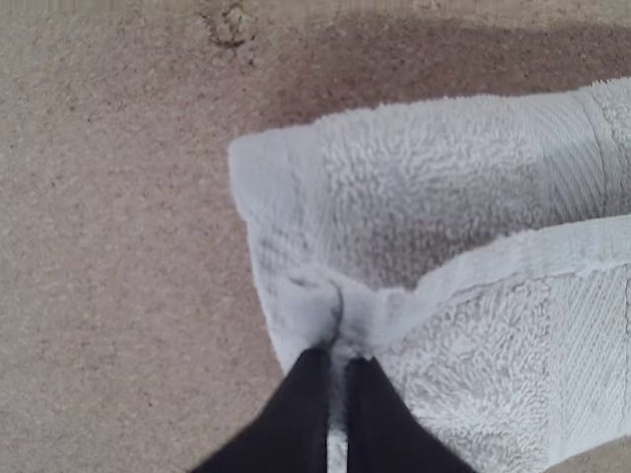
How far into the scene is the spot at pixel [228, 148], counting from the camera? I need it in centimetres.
13.3 cm
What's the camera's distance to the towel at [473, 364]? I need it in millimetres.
132 mm
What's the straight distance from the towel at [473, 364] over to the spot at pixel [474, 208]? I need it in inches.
1.5 in
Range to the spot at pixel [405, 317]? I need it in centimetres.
12.9 cm
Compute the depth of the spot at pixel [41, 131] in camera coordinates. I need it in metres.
0.130 m
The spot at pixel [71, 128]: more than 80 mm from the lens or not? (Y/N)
Y
